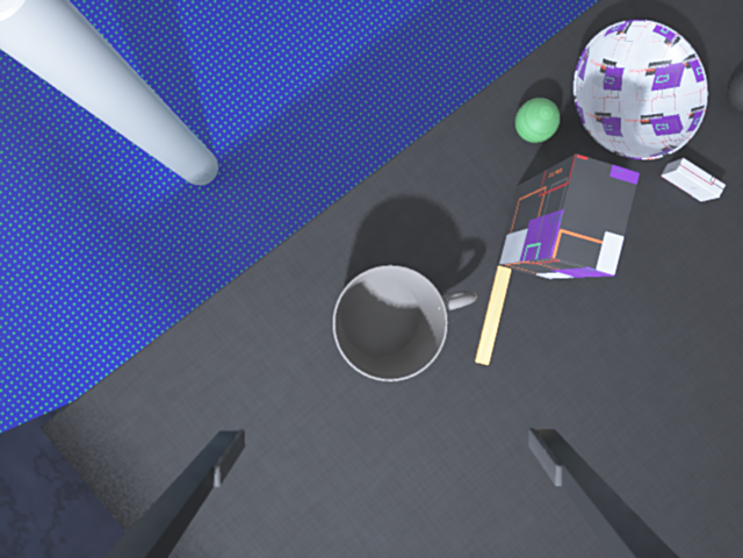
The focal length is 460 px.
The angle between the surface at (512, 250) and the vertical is 0°.
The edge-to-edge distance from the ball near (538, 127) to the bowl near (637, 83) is 0.017 m.
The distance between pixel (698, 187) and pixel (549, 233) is 0.235 m.
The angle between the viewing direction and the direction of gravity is 5°.
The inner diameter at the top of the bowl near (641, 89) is 0.138 m.
